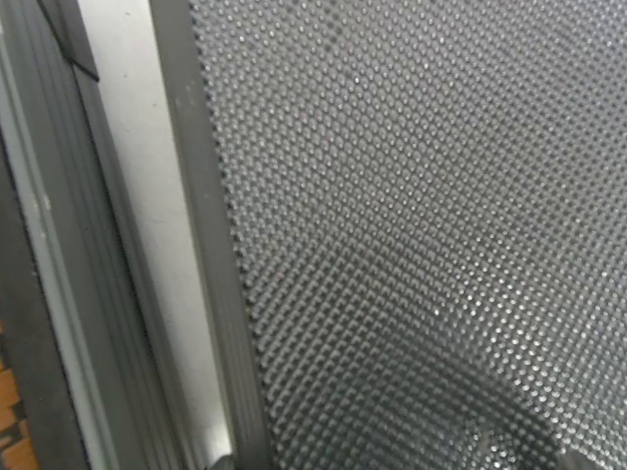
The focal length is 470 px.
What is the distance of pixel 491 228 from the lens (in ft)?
0.296

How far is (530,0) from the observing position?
0.309 feet

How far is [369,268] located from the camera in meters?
0.089

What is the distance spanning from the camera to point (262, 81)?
9.0cm

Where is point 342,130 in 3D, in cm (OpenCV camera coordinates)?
(0.6, -1.9, 9.1)

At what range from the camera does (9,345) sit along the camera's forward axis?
9.9 cm

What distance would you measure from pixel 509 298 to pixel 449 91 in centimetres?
4.1

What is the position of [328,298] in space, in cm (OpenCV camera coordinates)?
(0.4, 1.1, 8.8)

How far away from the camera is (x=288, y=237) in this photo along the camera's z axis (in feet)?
0.291

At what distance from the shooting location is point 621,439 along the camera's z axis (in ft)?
0.288

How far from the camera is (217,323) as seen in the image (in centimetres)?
8.8

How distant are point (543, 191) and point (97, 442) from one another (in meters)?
0.098

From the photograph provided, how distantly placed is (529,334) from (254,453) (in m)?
0.055

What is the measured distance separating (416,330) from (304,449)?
28mm

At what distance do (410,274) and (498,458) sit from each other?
0.120ft

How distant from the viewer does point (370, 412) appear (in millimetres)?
87

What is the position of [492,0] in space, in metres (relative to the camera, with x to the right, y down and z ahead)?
(0.039, -0.047, 0.094)
